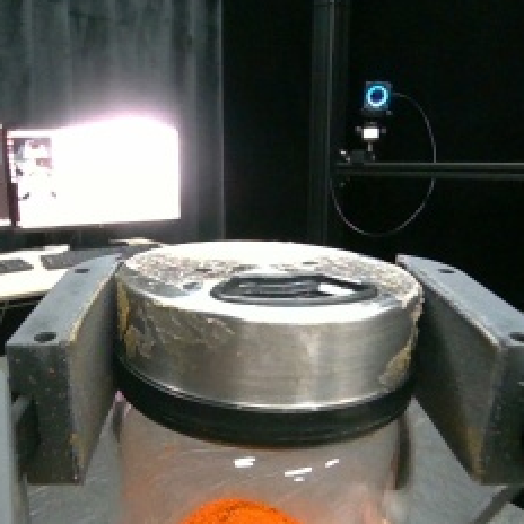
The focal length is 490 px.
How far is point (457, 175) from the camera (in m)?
1.097
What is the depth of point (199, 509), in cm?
7.9
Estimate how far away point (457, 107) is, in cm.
115.3
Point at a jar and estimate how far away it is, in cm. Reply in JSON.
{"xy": [267, 326], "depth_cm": 7.2}
